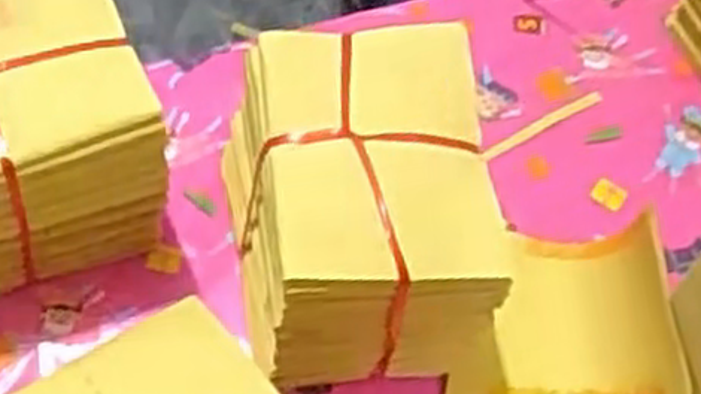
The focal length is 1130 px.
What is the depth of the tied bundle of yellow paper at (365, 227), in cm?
64.8
